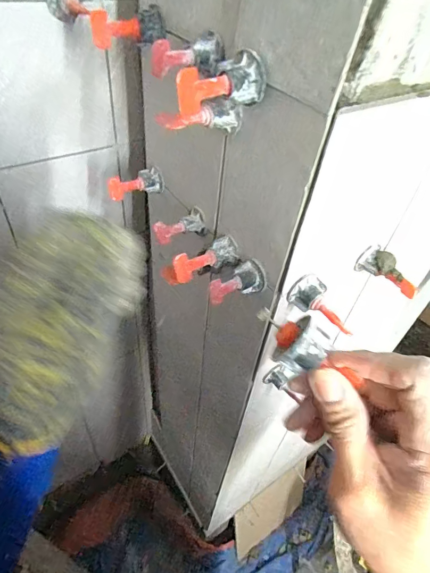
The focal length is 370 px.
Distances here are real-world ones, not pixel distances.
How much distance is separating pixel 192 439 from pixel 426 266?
863mm

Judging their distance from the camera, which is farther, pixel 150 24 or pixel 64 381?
pixel 150 24

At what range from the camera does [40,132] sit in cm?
41.0

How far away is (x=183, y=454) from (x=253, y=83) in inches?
42.53

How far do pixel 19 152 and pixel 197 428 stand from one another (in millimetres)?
973

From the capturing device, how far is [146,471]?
122.7 centimetres

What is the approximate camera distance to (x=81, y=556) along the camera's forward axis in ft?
3.555

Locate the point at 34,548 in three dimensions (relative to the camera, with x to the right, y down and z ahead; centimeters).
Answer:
(-48.7, 70.9, 99.5)

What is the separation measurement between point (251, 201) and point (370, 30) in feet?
0.443

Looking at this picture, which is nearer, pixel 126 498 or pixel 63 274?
pixel 63 274

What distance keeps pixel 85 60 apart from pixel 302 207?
30.5cm

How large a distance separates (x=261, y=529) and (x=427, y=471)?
1.328 meters

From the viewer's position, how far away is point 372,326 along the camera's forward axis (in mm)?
620

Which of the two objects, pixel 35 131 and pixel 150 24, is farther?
pixel 35 131

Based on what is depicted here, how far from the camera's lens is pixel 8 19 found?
0.334 meters

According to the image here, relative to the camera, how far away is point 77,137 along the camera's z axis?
438mm

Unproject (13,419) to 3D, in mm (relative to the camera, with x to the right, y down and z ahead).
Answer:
(-119, 79, 217)

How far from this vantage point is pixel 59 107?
1.331 ft

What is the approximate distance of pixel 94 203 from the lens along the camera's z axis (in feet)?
1.629

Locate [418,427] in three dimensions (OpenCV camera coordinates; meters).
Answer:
(0.096, 0.067, 0.174)

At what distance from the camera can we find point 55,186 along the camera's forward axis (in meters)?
0.456

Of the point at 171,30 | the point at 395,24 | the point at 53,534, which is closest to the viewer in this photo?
the point at 395,24

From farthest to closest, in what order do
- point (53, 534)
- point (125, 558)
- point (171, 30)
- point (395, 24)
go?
1. point (125, 558)
2. point (53, 534)
3. point (171, 30)
4. point (395, 24)
